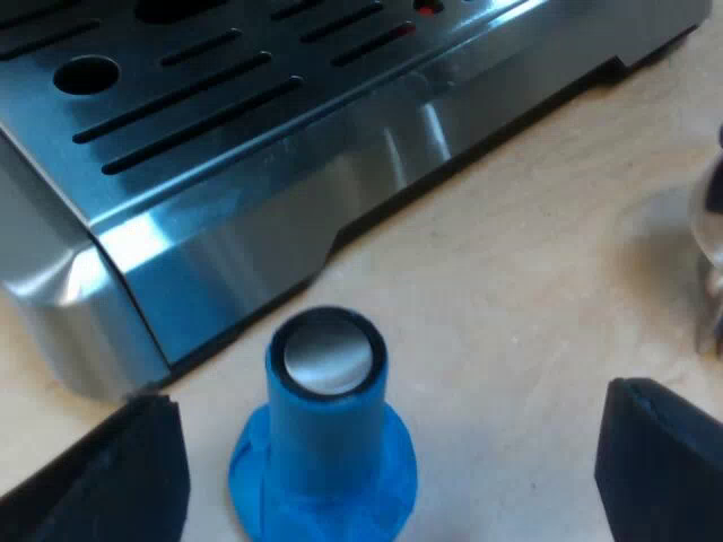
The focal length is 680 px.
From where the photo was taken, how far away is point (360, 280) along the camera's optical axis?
0.239 m

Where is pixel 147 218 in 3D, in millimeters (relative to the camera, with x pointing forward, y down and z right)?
(177, -18, -57)

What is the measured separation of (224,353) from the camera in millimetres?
218

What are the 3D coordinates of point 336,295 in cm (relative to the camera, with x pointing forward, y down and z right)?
(23.5, 0.3, -1.2)

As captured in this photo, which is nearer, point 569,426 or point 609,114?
point 569,426

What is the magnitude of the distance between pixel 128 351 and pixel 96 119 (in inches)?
2.67

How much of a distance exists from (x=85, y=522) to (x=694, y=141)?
289 millimetres

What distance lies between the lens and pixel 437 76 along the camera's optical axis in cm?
22.4

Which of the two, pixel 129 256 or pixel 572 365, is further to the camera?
pixel 572 365

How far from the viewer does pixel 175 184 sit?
0.604 feet

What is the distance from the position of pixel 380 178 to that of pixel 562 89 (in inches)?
3.93

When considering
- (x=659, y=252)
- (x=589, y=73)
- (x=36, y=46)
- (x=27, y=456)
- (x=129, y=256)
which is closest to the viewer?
(x=129, y=256)

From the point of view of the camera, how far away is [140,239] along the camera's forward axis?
0.570 feet

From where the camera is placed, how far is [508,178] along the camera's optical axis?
27.5cm

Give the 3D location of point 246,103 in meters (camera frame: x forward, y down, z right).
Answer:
(0.207, -0.056, -0.037)

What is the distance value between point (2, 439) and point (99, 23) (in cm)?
13.4

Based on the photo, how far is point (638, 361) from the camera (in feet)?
0.742

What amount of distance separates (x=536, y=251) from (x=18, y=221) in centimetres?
16.9

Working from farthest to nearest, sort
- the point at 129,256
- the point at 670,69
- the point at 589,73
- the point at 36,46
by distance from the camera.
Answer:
the point at 670,69
the point at 589,73
the point at 36,46
the point at 129,256

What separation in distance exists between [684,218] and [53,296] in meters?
0.224

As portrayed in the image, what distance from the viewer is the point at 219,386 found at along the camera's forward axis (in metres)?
0.211

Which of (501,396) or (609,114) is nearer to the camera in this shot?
(501,396)

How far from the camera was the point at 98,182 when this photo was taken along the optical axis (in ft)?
0.594
